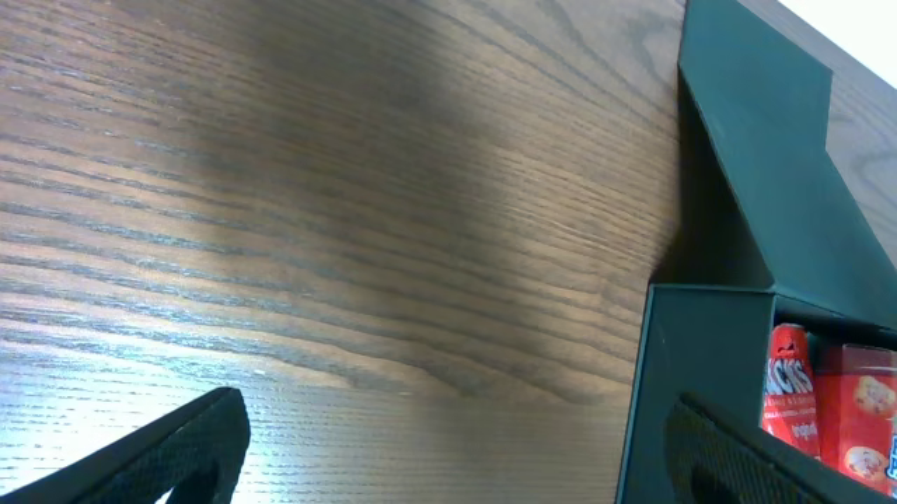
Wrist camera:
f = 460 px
As seen in the photo, from the gripper the red box near (789, 396) is off to the right.
In this image, the farther of the teal box near (777, 259) and the Hello Panda box near (858, 368) from the gripper's fingertips is the Hello Panda box.
Vertical direction in the photo, the red box near (789, 396) to the teal box near (777, 259): up.
